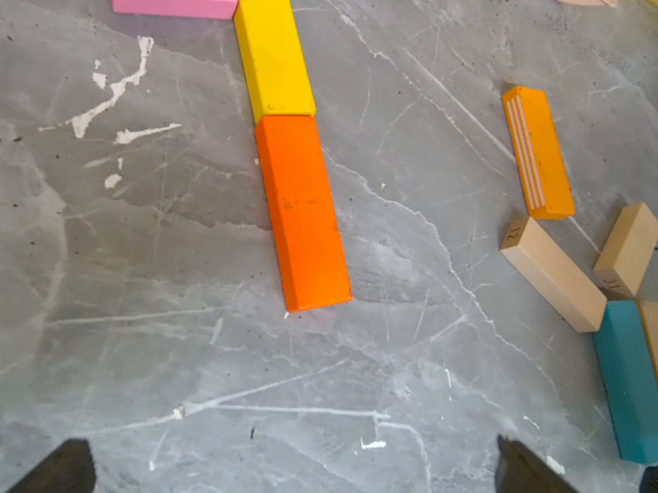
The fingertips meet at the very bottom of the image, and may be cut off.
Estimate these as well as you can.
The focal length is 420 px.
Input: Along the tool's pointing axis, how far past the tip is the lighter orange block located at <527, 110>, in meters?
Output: Around 0.227 meters
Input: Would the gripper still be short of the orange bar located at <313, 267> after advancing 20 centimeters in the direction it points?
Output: No
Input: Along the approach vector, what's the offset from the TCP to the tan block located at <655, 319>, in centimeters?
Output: Around 15.7 centimeters
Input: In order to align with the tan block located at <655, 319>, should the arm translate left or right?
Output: Right
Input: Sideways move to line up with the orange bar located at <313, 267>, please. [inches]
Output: 0.5 inches right
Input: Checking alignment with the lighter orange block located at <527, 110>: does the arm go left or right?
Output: Right
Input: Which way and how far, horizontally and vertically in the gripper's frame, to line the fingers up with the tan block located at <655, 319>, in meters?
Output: 0.245 meters right / 0.086 meters down
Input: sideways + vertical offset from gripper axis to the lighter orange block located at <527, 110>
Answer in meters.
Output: 0.166 meters right / 0.028 meters up
